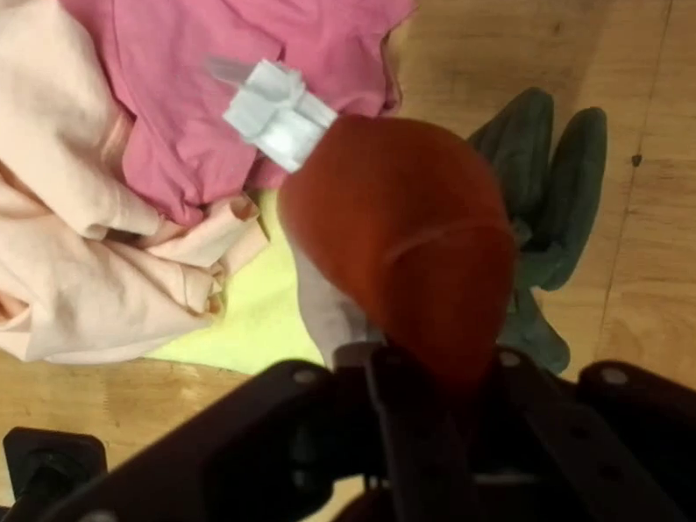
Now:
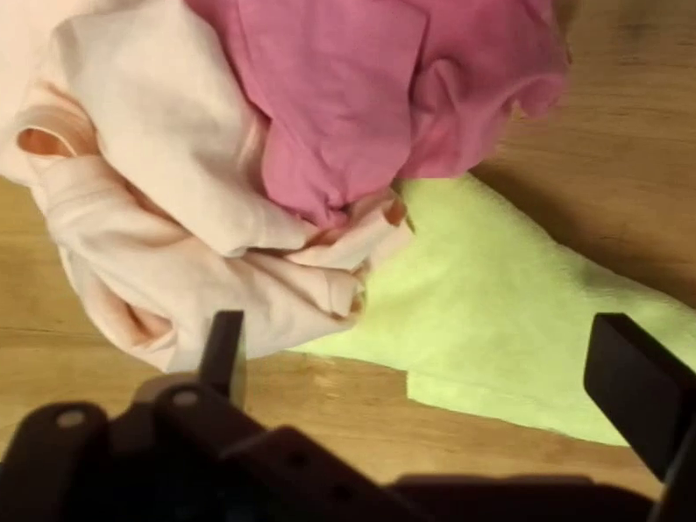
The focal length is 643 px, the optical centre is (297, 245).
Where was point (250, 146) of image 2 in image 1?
[114, 139]
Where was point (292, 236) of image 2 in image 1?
[146, 219]
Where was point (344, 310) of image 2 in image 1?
[200, 305]
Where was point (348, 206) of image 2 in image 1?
[205, 206]
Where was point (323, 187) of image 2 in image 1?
[179, 181]
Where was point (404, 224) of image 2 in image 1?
[255, 225]
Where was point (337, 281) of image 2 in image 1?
[193, 274]
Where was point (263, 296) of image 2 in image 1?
[118, 277]
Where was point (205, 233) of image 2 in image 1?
[64, 209]
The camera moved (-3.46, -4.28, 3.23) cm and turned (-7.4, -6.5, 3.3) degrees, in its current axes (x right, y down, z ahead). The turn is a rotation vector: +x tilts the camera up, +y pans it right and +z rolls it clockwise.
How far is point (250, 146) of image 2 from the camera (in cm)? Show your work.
Match in image 1: (114, 139)
Lens distortion: small
With the camera's turn undone = (114, 139) rotated by (7.4, 6.5, -3.3) degrees = (179, 64)
Parallax in y = 64 − 146 = -82 px
Pixels from centre = 64 − 245 = -181 px
Depth = (focal length × move down − pixels from centre × move ahead) ÷ parallax = (643 × (-4.28) − (-181) × 3.23) ÷ (-82) = (-2752.04 − (-584.63)) ÷ (-82) = -2167.41 ÷ (-82) = 26.4 cm
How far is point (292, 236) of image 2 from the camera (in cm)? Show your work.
Match in image 1: (146, 219)
Lens distortion: small
With the camera's turn undone = (146, 219) rotated by (7.4, 6.5, -3.3) degrees = (216, 143)
Parallax in y = 143 − 236 = -93 px
Pixels from centre = 143 − 245 = -102 px
Depth = (focal length × move down − pixels from centre × move ahead) ÷ parallax = (643 × (-4.28) − (-102) × 3.23) ÷ (-93) = (-2752.04 − (-329.46)) ÷ (-93) = -2422.58 ÷ (-93) = 26.0 cm
